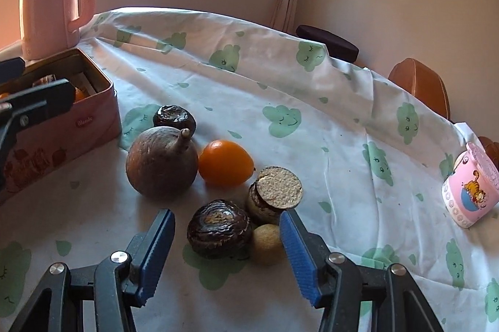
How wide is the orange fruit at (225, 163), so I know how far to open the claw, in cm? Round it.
4
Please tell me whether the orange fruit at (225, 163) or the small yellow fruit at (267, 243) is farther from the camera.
orange fruit
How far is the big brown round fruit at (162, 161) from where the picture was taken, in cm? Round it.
12
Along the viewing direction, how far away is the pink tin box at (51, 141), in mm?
129
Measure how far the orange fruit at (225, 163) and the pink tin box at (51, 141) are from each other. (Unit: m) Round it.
0.13
